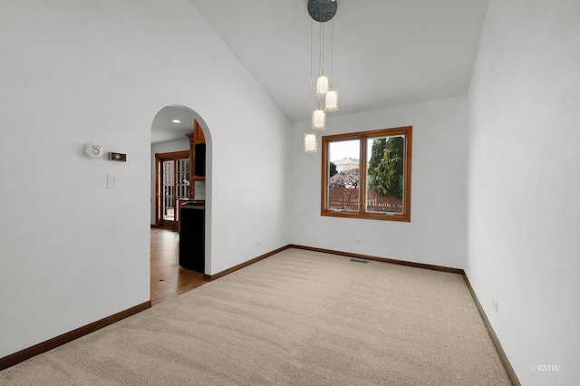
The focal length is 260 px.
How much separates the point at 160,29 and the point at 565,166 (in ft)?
11.3

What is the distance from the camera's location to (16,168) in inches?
70.8

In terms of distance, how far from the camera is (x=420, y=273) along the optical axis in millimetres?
3834

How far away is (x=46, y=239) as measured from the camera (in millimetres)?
1949

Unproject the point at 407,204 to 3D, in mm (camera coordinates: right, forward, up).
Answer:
(1902, 4188, -184)

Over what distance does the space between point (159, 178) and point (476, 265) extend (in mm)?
8579

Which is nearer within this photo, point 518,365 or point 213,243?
point 518,365

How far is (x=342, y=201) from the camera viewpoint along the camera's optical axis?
4.87 m

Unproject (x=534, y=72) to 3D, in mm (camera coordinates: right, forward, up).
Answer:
(1365, 1444, 671)

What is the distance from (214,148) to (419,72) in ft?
9.68

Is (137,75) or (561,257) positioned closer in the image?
(561,257)

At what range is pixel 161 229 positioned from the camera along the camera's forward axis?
26.1 ft

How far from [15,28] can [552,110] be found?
331 centimetres

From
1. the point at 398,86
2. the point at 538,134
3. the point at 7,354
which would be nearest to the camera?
the point at 538,134

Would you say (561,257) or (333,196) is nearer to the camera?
(561,257)

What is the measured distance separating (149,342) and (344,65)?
3864 millimetres

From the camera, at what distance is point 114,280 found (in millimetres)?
2375

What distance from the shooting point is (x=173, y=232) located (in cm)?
752

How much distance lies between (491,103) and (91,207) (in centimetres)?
360

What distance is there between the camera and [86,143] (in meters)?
2.17

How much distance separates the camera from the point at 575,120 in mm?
1071

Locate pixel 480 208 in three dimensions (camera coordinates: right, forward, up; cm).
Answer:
(199, 270, -17)

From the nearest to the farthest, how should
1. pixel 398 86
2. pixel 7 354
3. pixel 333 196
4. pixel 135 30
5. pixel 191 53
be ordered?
pixel 7 354
pixel 135 30
pixel 191 53
pixel 398 86
pixel 333 196
